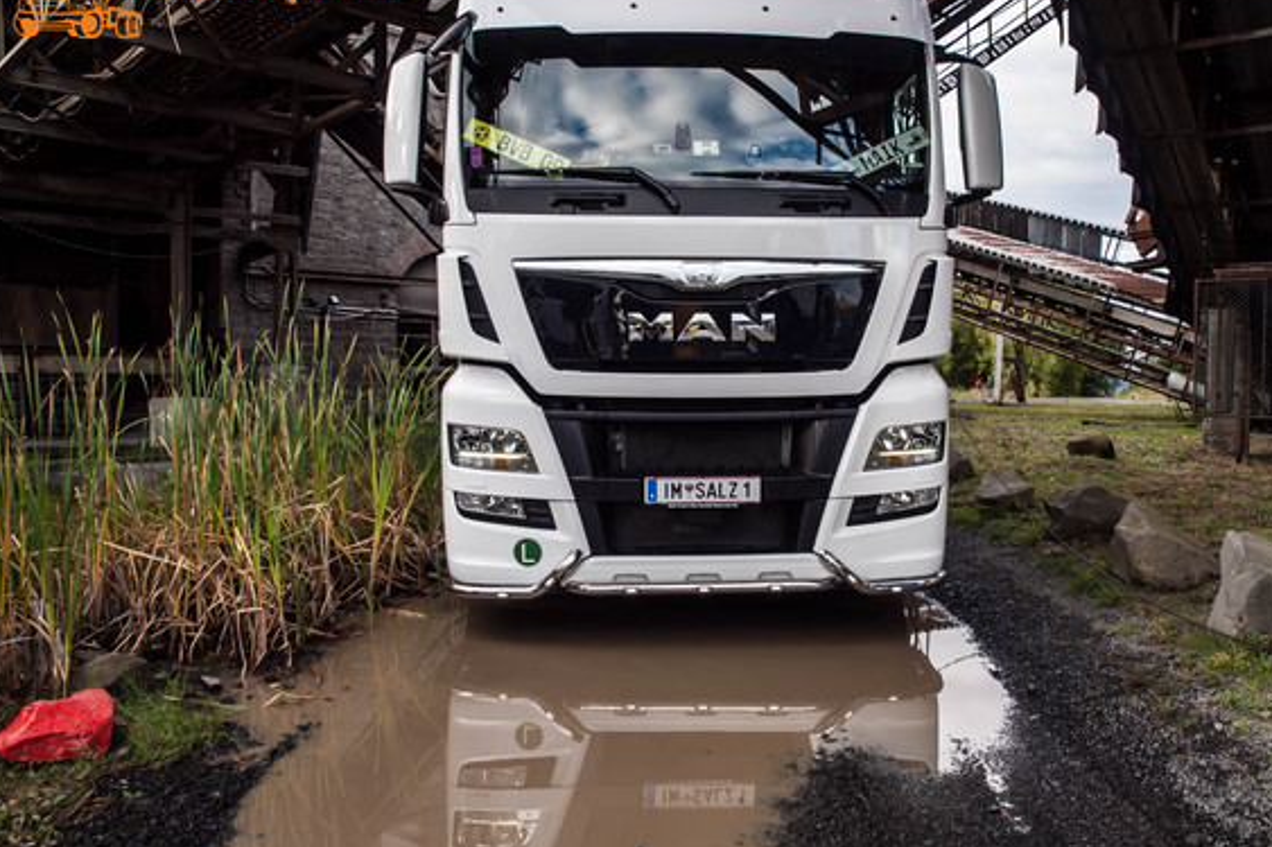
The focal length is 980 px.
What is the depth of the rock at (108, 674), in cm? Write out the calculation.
Opposite edges: (73, 690), (133, 654)
Real size ≈ 25.8 cm
Size in pixels = √((133 − 73)² + (690 − 654)²) = 70 px
Distance from the camera = focal length × real size / size in pixels = 980 × 25.8 / 70 = 361.2 cm
